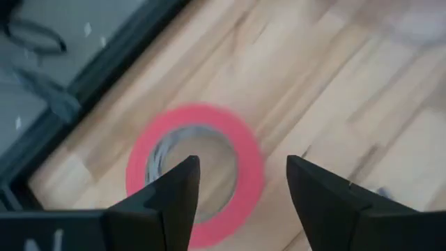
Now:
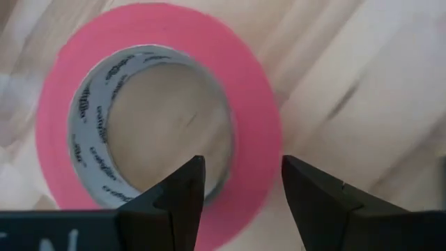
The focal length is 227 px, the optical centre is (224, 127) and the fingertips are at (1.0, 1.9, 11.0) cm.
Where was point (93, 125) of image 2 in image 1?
[156, 166]
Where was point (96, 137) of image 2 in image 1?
[156, 173]
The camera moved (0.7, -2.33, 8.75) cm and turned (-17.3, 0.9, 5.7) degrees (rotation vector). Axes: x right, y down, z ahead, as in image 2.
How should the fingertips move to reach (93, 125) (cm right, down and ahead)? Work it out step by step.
Same point in image 1: (156, 166)
Lens distortion: small
With the camera's turn undone = (156, 166) rotated by (17.3, -0.9, -5.7) degrees = (154, 104)
Disparity in x = 154 - 93 = 61 px
Pixels from centre = 154 - 224 = -70 px
Depth = (focal length * move right - pixels from centre * move ahead) / disparity = (227 * 0.7 - (-70) * 8.75) / 61 = (158.9 - (-612.5)) / 61 = 771.4 / 61 = 12.6 cm
Right of the camera = (x - centre x) * depth / focal length = (93 - 224) * 12.6 / 227 = -7.3 cm
Down from the camera = (y - centre y) * depth / focal length = (125 - 127) * 12.6 / 227 = -0.1 cm
Offset = (right, down, depth) - fingertips = (-7.3, -0.1, 12.6) - (1.0, 1.9, 11.0) = (-8.3, -2.0, 1.6) cm
Between the fingers? no
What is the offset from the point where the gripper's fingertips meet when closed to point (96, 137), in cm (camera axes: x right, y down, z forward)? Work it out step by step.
Same point in image 1: (156, 173)
Lens distortion: small
With the camera's turn undone = (156, 173) rotated by (17.3, -0.9, -5.7) degrees = (155, 111)
Disparity in x = 155 - 96 = 59 px
Pixels from centre = 155 - 224 = -69 px
Depth = (focal length * move right - pixels from centre * move ahead) / disparity = (227 * 0.7 - (-69) * 8.75) / 59 = (158.9 - (-603.75)) / 59 = 762.65 / 59 = 12.9 cm
Right of the camera = (x - centre x) * depth / focal length = (96 - 224) * 12.9 / 227 = -7.3 cm
Down from the camera = (y - centre y) * depth / focal length = (137 - 127) * 12.9 / 227 = 0.6 cm
Offset = (right, down, depth) - fingertips = (-7.3, 0.6, 12.9) - (1.0, 1.9, 11.0) = (-8.3, -1.3, 1.9) cm
Between the fingers? no
